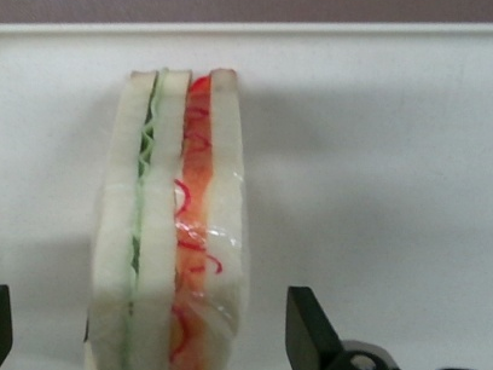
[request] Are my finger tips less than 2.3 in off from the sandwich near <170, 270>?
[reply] yes
